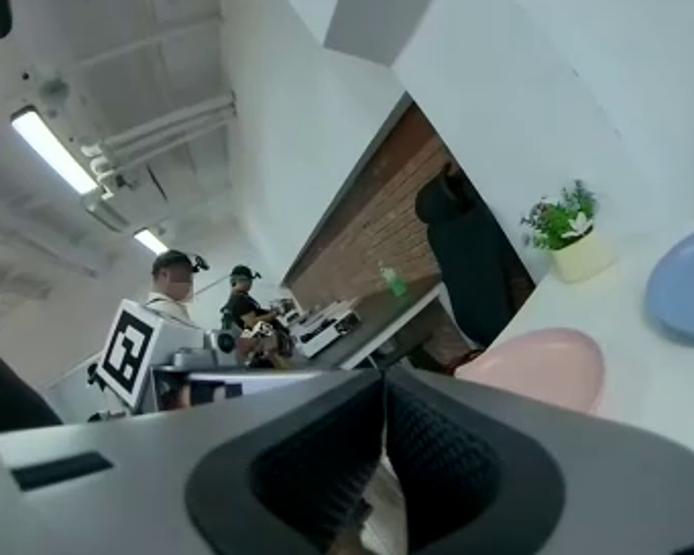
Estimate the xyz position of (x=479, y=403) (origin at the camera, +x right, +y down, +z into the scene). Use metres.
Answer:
(0.035, 0.035, 0.078)

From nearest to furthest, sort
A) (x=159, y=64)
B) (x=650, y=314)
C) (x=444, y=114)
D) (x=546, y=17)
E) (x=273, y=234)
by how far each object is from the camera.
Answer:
1. (x=650, y=314)
2. (x=546, y=17)
3. (x=444, y=114)
4. (x=159, y=64)
5. (x=273, y=234)

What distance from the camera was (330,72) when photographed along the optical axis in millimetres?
1108

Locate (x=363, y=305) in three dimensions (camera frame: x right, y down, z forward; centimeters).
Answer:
(10.3, 18.7, 202.9)

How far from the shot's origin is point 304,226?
251.4cm

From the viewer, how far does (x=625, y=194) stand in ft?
1.458

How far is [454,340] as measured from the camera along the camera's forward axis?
155.3 cm

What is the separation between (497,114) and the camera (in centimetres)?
59.2

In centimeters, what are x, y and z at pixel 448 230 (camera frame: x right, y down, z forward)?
(37.5, -16.8, 108.8)

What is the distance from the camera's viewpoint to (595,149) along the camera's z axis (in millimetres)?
450

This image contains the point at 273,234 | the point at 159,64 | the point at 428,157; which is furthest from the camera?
the point at 273,234

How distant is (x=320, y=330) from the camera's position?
1.672 metres

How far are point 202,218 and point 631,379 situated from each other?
542.3cm

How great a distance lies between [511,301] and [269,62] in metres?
1.729

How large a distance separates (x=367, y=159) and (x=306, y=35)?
0.634 m

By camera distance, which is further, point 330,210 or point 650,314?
point 330,210

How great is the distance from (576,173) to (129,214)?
4319mm

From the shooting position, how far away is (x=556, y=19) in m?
0.424

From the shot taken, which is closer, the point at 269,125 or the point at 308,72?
the point at 308,72

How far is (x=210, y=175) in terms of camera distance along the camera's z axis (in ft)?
12.616

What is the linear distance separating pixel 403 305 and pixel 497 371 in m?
0.984

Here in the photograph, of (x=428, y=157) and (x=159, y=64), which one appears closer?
(x=428, y=157)

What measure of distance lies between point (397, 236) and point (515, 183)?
3.366ft
